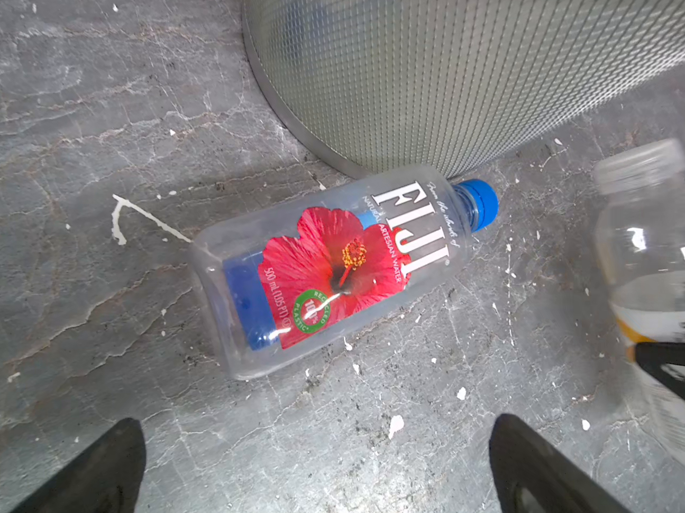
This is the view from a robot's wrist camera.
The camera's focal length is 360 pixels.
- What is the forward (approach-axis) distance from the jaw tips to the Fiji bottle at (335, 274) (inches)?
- 2.4 inches
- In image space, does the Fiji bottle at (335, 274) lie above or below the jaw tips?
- Above
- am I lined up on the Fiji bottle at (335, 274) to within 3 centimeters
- Yes
